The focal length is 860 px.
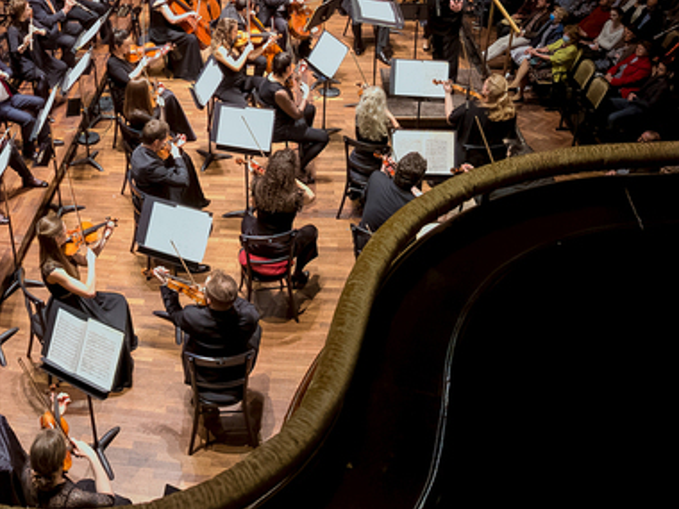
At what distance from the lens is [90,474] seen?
4.77 meters

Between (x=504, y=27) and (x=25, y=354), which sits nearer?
(x=25, y=354)

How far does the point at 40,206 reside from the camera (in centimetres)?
709

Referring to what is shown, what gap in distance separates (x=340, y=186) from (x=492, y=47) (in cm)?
322

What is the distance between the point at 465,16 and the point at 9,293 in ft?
19.5

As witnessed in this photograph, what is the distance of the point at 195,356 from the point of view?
15.3ft

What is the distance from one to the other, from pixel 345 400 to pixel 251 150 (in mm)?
4019

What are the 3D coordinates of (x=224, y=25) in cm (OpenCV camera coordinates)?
(-104, -208, 768)

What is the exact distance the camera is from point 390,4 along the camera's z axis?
8733mm

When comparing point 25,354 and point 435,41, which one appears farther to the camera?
point 435,41

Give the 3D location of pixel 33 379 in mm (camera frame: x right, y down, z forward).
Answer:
(-2000, 834, 5452)

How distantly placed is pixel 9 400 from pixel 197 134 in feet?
13.3

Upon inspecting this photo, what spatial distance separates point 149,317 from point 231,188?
6.42 feet

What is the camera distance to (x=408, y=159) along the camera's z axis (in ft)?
19.5

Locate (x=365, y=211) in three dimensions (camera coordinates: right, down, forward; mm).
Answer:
(153, -300, 6098)

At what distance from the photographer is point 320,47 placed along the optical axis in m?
7.60

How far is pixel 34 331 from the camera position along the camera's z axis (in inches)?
193

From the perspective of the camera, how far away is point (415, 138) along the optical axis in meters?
6.35

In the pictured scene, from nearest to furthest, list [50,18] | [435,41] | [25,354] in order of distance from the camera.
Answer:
[25,354] → [50,18] → [435,41]

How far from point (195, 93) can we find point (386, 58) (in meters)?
3.81

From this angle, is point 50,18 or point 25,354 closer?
point 25,354

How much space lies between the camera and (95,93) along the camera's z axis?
29.0 ft

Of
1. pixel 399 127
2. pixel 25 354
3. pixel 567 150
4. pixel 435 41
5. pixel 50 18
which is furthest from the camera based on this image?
pixel 435 41
